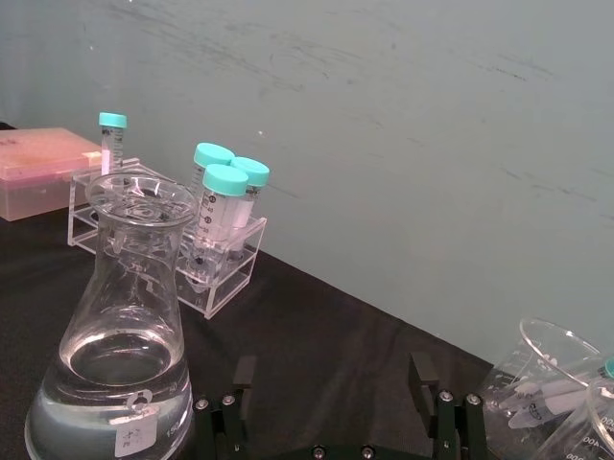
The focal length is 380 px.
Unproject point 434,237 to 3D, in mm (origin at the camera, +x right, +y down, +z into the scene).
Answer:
(224, 11, 662)

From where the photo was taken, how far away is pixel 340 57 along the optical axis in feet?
2.015

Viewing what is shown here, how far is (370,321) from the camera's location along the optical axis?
0.397m

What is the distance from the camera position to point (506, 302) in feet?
2.165

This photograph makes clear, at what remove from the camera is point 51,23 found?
77.9cm

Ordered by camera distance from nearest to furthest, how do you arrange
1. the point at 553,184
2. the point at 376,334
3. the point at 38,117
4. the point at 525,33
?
the point at 376,334 → the point at 525,33 → the point at 553,184 → the point at 38,117

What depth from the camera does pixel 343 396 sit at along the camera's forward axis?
0.312m

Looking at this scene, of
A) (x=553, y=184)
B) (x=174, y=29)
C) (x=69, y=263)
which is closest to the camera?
(x=69, y=263)

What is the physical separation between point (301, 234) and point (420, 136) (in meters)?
0.285

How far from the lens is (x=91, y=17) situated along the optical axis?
74.3 cm

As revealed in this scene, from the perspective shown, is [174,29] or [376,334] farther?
[174,29]

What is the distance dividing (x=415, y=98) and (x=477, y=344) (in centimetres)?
46.1

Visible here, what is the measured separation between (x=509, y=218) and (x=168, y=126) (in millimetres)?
660

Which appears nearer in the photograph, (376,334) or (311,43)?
(376,334)

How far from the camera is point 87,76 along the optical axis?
792 mm

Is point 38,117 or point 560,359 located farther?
point 38,117

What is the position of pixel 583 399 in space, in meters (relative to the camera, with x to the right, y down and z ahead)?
(0.179, 0.109, 0.242)

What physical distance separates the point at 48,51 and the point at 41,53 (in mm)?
22

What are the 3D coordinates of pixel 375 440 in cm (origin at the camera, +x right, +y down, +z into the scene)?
(5.3, 16.2, 28.9)

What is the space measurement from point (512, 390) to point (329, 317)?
0.553 ft

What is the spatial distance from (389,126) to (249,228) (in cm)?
38.6

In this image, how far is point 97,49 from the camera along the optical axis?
761 mm

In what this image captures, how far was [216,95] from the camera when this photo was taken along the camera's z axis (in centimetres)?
70.8
